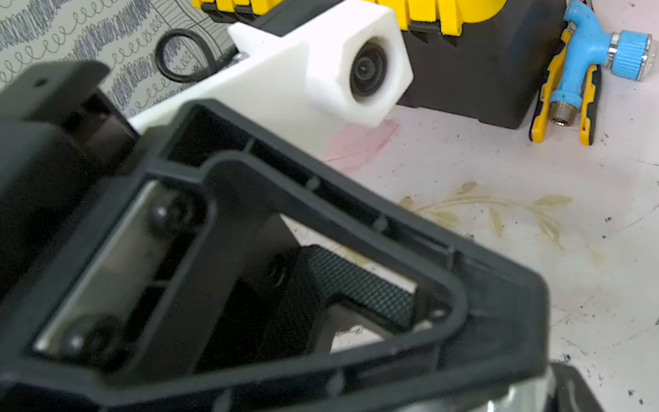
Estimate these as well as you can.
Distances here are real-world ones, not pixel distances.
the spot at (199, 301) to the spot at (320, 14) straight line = 9.8cm
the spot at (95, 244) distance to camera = 9.0cm
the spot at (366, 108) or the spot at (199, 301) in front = the spot at (199, 301)
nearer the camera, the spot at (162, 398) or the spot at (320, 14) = the spot at (162, 398)
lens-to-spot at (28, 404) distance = 8.1cm
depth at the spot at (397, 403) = 7.1cm
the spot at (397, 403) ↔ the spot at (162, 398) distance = 3.2cm
